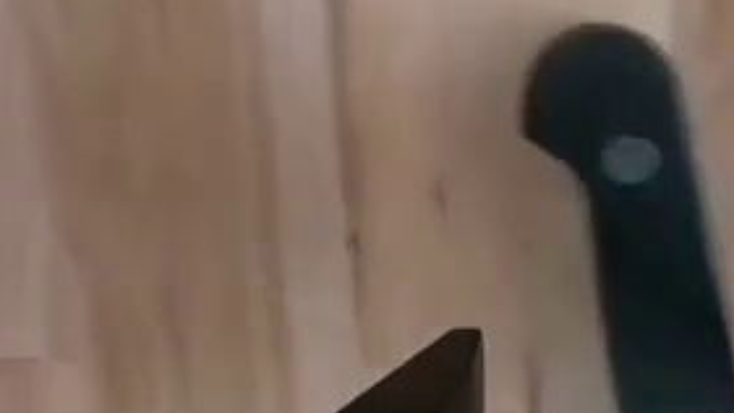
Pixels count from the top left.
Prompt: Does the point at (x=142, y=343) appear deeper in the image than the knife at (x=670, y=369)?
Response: yes

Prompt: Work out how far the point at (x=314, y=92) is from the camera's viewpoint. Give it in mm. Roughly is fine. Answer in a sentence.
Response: The point at (x=314, y=92) sits 126 mm from the camera.

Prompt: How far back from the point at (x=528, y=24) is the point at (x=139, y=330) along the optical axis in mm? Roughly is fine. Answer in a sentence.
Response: The front-to-back separation from the point at (x=528, y=24) back to the point at (x=139, y=330) is 27 mm.

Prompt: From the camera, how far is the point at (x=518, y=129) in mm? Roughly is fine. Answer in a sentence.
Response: Measured from the camera, the point at (x=518, y=129) is 119 mm away.

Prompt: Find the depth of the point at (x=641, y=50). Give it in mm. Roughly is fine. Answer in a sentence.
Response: The point at (x=641, y=50) appears at a camera distance of 106 mm.

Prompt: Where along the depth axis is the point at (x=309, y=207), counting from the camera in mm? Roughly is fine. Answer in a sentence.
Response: The depth of the point at (x=309, y=207) is 130 mm.

